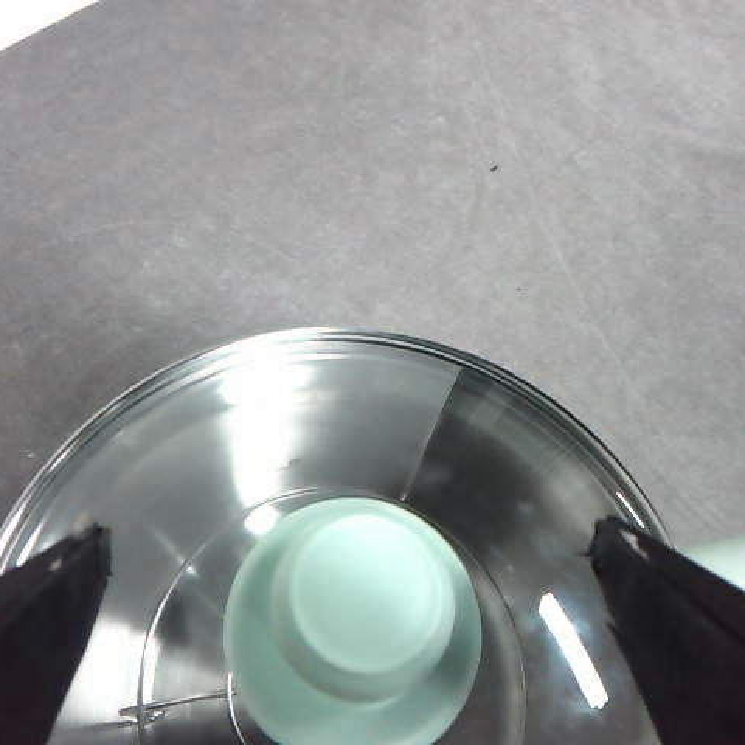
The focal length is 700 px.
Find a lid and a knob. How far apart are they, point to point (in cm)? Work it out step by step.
Lid: pixel (312, 467), depth ≈ 20.9 cm
Knob: pixel (356, 596), depth ≈ 11.4 cm
Offset across the image ≈ 1.5 cm
Depth offset = 20.9 − 11.4 = 9.5 cm
Straight-line distance = √(offset across the image² + depth offset²) = √(1.5² + 9.5²) = 9.6 cm
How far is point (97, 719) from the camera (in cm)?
17.7
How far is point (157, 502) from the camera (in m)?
0.189
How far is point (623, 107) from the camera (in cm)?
46.5
